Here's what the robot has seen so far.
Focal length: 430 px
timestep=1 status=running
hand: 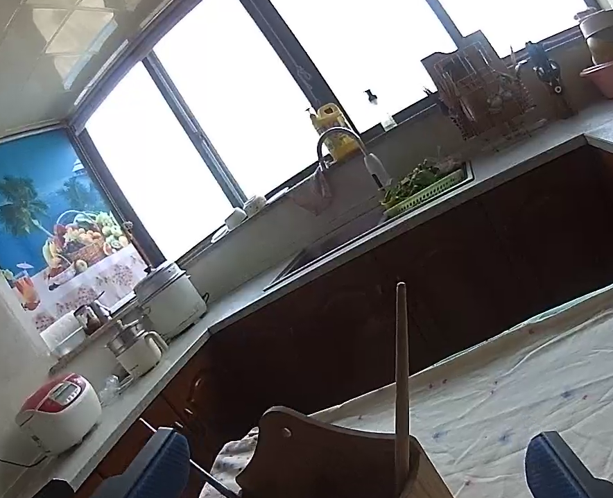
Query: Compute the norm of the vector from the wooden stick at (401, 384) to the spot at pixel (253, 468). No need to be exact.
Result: It's about 0.14 metres.
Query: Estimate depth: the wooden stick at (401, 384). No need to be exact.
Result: About 0.19 metres.
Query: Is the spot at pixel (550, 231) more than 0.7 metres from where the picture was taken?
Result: Yes
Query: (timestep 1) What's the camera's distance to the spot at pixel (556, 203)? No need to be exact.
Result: Somewhere near 1.03 metres.
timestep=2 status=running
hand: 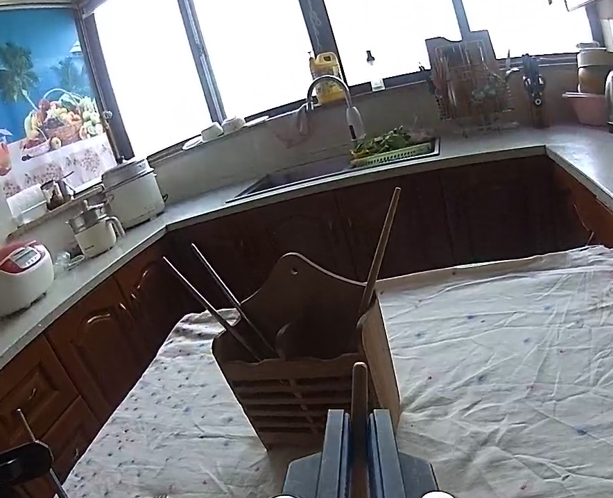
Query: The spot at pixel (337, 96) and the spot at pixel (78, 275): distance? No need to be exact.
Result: roughly 1.28 metres
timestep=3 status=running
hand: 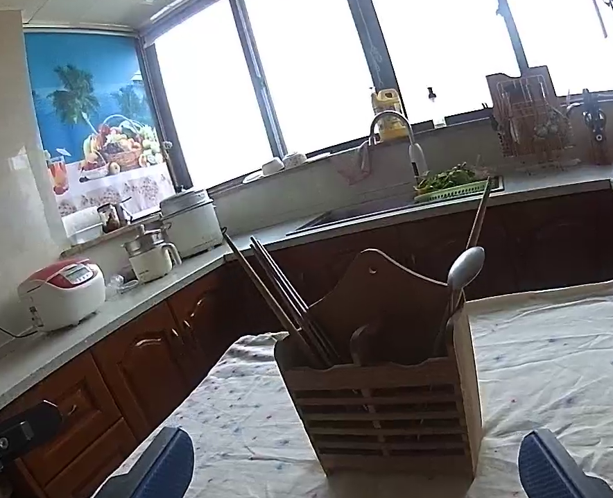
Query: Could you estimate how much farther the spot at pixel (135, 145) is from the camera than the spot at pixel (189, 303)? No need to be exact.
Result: Something like 0.80 metres.
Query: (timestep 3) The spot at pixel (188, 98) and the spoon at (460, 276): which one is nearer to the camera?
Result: The spoon at (460, 276) is the nearer one.
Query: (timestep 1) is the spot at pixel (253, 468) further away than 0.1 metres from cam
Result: Yes
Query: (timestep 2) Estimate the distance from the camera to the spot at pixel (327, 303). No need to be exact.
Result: 0.39 metres from the camera.
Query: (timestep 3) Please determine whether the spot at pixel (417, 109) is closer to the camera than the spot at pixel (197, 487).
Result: No
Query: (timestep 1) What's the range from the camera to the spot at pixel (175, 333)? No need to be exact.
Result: Roughly 1.86 metres.
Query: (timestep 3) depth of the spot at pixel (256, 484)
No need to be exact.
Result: Its depth is about 0.37 metres.
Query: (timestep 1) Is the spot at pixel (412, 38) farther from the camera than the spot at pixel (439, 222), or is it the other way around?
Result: It's the spot at pixel (412, 38).
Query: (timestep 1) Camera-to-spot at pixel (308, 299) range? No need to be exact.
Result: I'd estimate 1.39 metres.
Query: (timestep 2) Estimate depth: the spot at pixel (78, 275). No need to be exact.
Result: It's about 1.40 metres away.
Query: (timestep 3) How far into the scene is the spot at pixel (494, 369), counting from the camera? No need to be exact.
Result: Looks like 0.43 metres.
